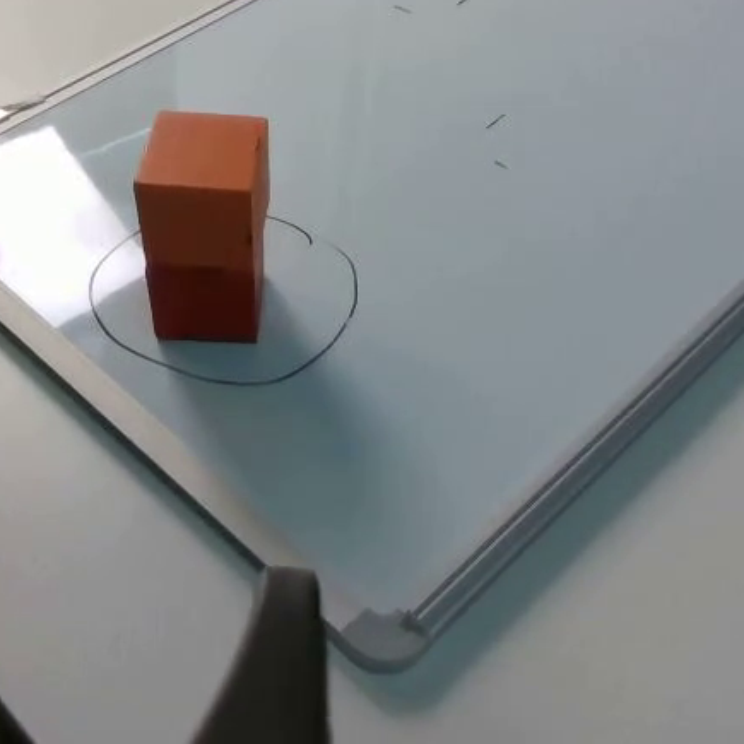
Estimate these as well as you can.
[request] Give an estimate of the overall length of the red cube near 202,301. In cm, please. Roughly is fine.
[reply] 11
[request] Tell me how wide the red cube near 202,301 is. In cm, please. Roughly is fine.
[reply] 5
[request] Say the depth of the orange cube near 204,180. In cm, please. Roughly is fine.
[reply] 43
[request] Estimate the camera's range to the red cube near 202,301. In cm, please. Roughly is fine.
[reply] 48
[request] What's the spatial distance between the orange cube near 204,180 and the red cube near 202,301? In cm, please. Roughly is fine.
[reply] 7
